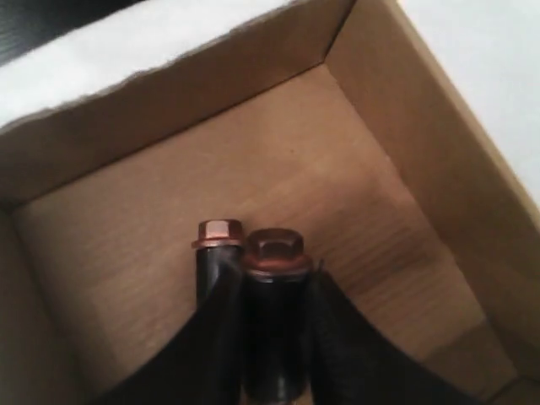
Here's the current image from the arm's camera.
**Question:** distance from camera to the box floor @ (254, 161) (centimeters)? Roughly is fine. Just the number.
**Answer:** 17

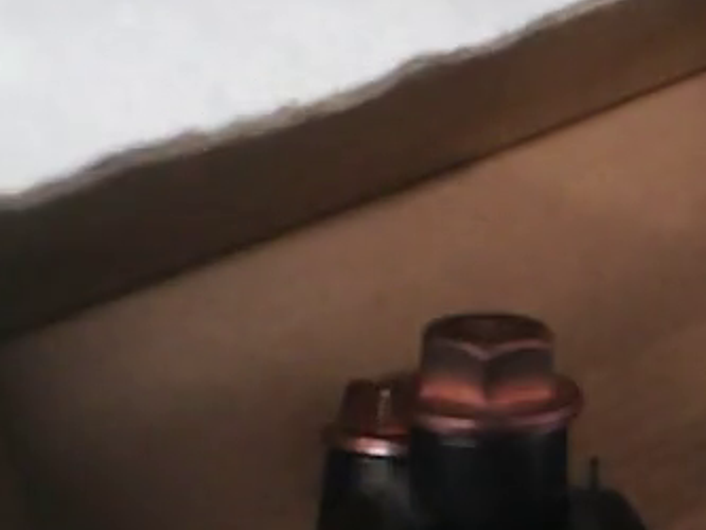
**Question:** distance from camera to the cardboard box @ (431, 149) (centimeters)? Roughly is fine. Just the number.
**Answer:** 15

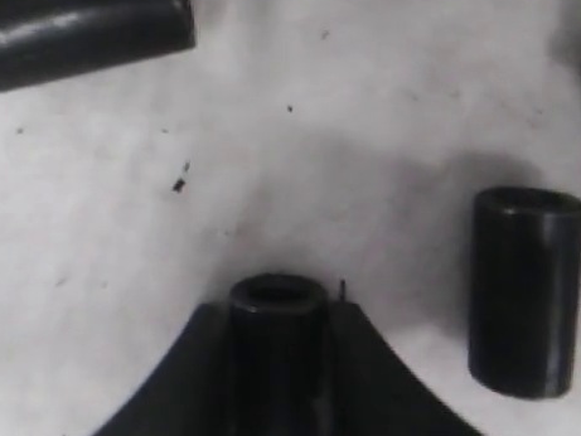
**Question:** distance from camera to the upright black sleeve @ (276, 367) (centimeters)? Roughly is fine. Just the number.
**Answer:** 10

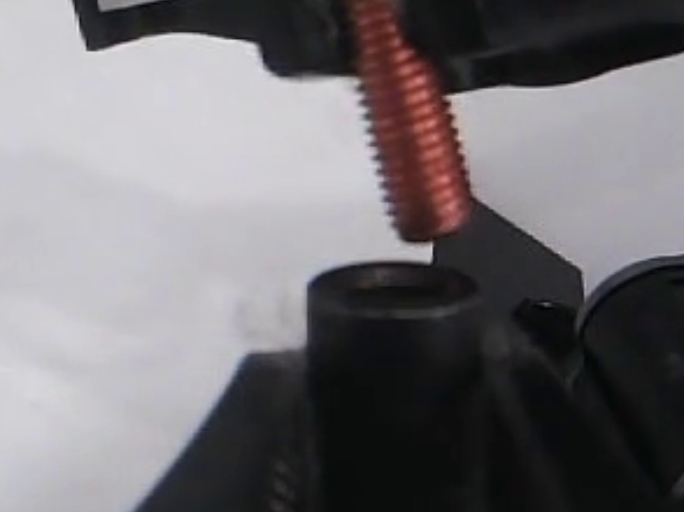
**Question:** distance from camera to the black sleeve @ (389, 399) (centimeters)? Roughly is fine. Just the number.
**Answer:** 11

